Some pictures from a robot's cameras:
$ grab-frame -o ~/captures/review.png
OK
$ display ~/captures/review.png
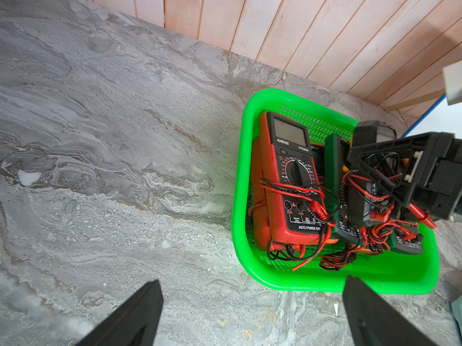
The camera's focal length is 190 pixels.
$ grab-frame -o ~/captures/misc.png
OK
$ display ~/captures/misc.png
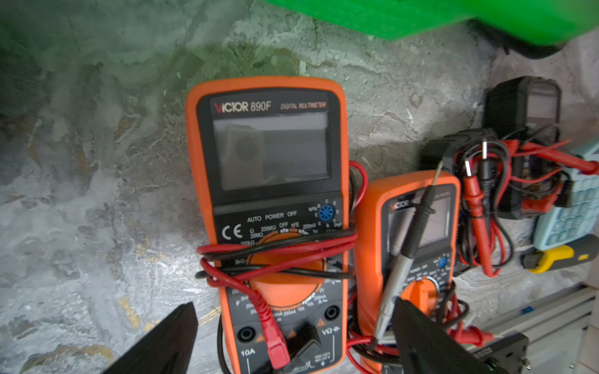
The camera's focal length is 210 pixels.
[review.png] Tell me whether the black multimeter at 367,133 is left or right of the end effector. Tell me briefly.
Pretty sure it's right.
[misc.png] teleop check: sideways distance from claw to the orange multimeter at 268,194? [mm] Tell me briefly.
I'd say 13 millimeters to the left.
